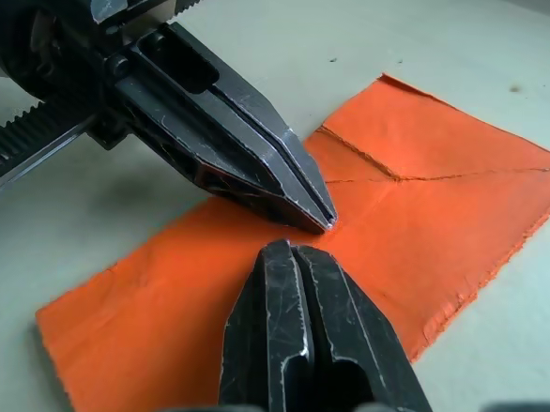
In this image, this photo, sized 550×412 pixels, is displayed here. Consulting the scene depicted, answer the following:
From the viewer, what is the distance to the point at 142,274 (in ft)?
0.345

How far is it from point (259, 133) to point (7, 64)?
0.069m

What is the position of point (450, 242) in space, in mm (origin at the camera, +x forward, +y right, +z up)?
(105, 50, -10)

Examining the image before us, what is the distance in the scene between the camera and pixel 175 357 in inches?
3.55

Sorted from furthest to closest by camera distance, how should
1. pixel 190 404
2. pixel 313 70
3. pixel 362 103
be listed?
pixel 313 70, pixel 362 103, pixel 190 404

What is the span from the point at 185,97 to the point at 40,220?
7.1 cm

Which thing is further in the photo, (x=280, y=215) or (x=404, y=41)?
(x=404, y=41)

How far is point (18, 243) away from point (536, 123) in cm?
18.6

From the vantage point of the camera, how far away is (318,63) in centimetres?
17.1

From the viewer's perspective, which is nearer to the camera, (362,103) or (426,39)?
(362,103)

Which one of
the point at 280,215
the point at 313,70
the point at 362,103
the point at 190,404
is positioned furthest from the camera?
the point at 313,70

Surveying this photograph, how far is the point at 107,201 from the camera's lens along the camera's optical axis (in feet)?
0.417

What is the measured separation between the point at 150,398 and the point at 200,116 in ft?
0.234

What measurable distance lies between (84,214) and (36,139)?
0.123 feet

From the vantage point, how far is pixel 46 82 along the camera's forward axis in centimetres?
10.3

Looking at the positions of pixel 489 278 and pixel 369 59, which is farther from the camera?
pixel 369 59

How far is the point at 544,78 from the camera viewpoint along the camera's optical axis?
5.81 inches

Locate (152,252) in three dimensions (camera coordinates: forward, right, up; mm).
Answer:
(110, -37, -14)

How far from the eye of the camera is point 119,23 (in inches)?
3.53

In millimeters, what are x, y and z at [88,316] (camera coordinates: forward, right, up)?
(98, -51, -30)

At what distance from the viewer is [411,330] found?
3.60 inches

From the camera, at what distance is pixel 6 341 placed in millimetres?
99

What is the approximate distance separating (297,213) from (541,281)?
0.223ft
